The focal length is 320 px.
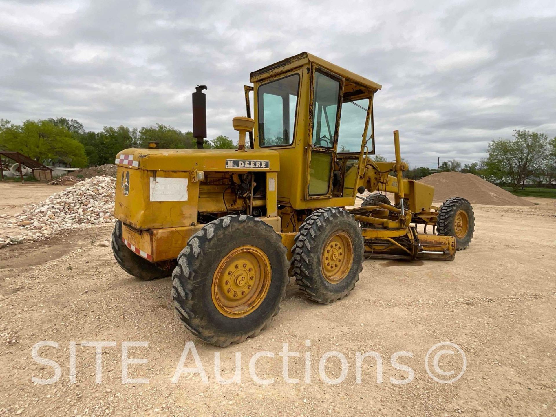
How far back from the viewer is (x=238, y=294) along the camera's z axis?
299 cm

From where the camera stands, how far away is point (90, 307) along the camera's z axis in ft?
11.6

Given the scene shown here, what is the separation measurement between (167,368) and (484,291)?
158 inches

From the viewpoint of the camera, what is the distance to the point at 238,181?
3641 millimetres

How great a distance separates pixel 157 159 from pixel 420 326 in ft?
9.96

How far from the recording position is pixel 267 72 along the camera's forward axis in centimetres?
412

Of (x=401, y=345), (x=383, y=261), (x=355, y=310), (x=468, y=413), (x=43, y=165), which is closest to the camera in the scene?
(x=468, y=413)

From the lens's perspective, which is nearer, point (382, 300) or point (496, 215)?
point (382, 300)

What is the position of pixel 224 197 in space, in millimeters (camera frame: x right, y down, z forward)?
(-602, -120, 3588)

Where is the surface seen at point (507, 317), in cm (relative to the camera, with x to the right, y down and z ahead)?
(250, 119, 345)

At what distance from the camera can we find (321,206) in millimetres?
4336

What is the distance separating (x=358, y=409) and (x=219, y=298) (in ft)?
4.57

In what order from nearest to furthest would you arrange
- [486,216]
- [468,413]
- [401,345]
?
[468,413]
[401,345]
[486,216]

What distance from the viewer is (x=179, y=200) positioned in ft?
9.92

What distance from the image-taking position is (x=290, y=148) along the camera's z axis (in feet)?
12.9

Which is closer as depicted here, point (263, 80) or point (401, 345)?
point (401, 345)

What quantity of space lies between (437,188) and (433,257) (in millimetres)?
17519

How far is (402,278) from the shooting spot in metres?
4.73

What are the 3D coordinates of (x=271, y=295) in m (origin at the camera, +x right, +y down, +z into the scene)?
(-0.06, 0.86, 3.11)

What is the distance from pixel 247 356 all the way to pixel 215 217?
5.04ft

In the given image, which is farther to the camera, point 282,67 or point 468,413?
point 282,67

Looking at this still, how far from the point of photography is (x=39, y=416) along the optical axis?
200 centimetres

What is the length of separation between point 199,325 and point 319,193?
2387mm
